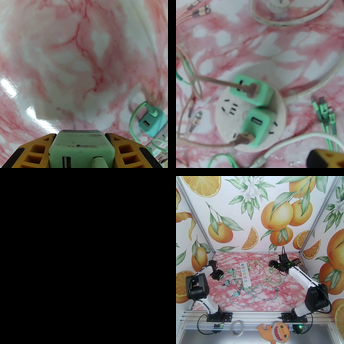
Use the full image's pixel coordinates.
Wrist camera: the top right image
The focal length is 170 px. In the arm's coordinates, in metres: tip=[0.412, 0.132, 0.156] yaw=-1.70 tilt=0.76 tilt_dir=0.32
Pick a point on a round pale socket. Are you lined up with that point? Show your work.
Round pale socket: at (227, 120)
Where the gripper would land if it went straight down: (275, 136)
Gap right in the picture ≈ -0.065 m
Gap up in the picture ≈ 0.023 m
Picture right, in the arm's axes = (cos(yaw), sin(yaw)) = (cos(-1.70), sin(-1.70)) = (-0.129, -0.992)
Picture up, in the arm's axes = (-sin(yaw), cos(yaw)) = (0.992, -0.129)
Move = gap right × picture right + gap up × picture up = -0.065 × (-0.129, -0.992) + 0.023 × (0.992, -0.129) = (0.031, 0.062) m
Goal = tip + move = (0.412, 0.132) + (0.031, 0.062) = (0.443, 0.194) m
Length of the move = √(0.031² + 0.062²) = 0.069 m
Lined up (within 0.02 m)? 0.069 ≥ 0.02, so no
